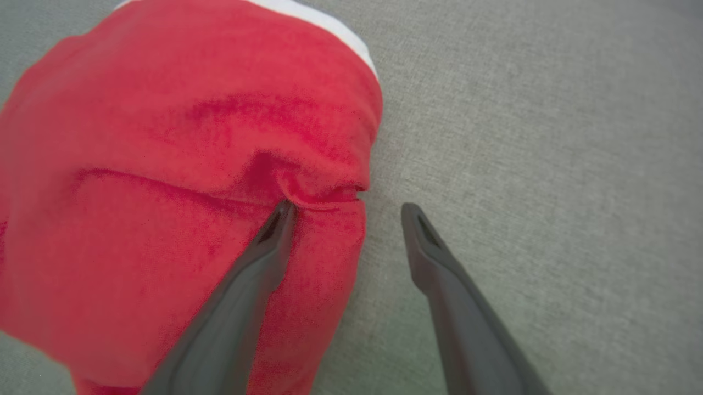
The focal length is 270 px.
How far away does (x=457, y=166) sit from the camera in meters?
0.127

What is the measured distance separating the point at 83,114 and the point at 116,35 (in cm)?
4.1

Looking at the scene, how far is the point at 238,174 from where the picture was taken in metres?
0.088

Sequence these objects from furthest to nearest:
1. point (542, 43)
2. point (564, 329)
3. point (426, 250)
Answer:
point (542, 43), point (564, 329), point (426, 250)

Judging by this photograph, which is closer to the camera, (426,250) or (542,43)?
(426,250)

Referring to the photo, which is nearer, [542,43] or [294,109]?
[294,109]

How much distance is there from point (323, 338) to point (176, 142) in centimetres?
8.6

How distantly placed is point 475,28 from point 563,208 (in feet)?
0.371

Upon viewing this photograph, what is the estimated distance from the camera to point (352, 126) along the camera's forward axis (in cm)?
9.4

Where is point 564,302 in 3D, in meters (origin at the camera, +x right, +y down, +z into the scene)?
(0.088, 0.044, 0.107)

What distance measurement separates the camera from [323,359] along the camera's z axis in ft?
0.347

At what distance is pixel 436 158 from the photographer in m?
0.129

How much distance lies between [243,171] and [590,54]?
196 mm

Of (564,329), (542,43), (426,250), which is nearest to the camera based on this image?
(426,250)

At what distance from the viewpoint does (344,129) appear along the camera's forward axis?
0.092 meters

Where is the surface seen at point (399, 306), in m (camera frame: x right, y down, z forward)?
(0.020, 0.046, 0.110)

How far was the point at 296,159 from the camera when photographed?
0.090 m

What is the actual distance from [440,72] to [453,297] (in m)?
0.123

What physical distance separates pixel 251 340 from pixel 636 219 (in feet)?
0.539

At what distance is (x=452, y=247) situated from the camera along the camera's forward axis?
0.115m

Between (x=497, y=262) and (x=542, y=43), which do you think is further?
(x=542, y=43)

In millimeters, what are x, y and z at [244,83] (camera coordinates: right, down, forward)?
(-36, -37, 90)

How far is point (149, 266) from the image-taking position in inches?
3.50
